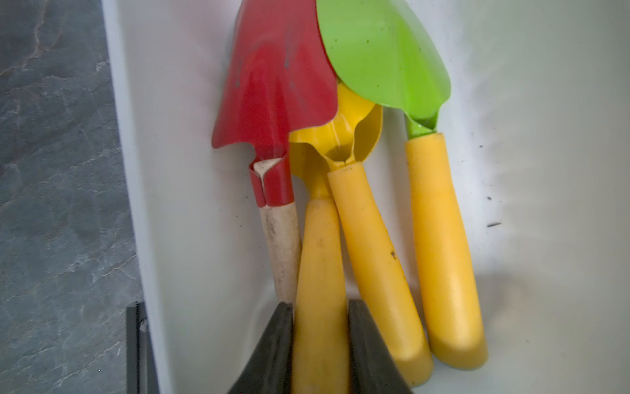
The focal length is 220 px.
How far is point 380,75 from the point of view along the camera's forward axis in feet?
0.33

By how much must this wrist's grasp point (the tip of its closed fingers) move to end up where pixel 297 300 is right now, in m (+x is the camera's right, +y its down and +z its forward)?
(-0.008, -0.011, -0.011)

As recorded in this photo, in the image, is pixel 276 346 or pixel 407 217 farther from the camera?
pixel 407 217

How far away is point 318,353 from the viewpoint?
0.220 feet

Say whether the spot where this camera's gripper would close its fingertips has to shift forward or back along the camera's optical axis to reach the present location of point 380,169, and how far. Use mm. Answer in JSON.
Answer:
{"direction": "forward", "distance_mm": 32}

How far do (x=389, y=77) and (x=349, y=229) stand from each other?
0.224 feet

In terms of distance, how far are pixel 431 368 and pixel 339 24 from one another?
6.18 inches

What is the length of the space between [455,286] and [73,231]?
0.771 feet

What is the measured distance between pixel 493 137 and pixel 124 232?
23.2 centimetres

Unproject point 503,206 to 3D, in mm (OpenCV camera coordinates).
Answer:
(100, 8, 119)

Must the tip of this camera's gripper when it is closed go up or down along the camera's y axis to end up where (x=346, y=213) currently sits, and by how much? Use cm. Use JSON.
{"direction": "up", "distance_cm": 4.0}

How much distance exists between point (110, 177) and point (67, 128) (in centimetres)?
4.6

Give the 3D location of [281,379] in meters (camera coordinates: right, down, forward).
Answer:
(-0.010, 0.049, 0.061)

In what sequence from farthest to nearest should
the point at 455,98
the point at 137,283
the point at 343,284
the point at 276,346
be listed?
the point at 137,283, the point at 455,98, the point at 343,284, the point at 276,346

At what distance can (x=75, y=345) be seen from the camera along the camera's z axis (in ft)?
0.49

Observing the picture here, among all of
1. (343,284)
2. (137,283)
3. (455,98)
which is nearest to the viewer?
(343,284)

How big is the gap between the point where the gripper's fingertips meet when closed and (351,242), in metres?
0.03

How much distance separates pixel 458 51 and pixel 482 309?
132 mm

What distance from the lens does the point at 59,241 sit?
0.495 ft

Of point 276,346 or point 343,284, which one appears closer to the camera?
point 276,346

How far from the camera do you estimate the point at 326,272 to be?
0.291ft

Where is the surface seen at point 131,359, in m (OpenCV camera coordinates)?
(-0.121, 0.102, 0.142)

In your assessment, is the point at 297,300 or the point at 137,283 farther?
the point at 137,283

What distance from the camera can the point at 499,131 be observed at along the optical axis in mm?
118

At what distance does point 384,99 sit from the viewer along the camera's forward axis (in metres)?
0.10

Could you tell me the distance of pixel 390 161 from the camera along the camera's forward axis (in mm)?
126

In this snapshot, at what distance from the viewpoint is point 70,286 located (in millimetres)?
150
